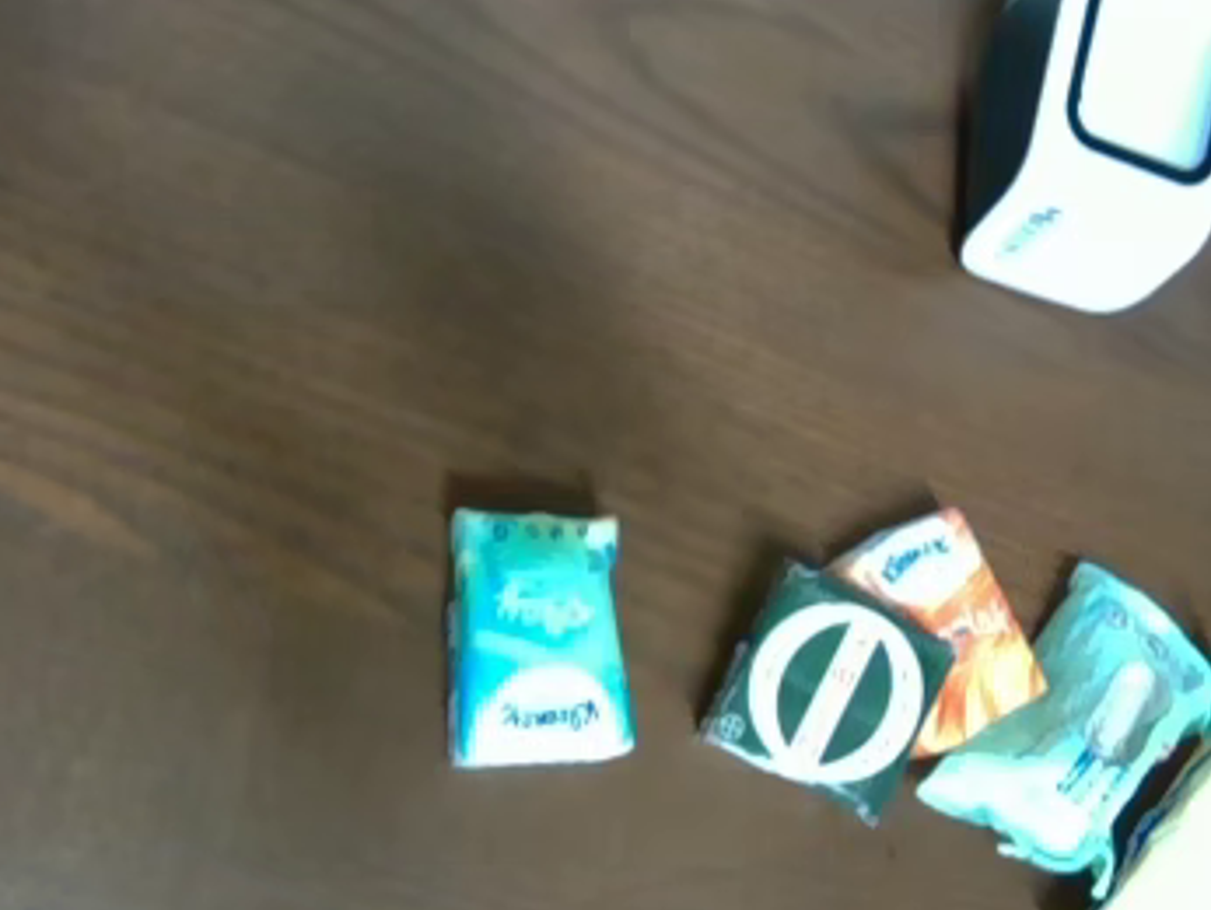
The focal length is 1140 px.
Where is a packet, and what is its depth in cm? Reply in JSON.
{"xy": [540, 680], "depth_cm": 33.0}
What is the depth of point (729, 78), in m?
0.444
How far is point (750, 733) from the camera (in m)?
0.355
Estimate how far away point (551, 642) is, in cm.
33.2
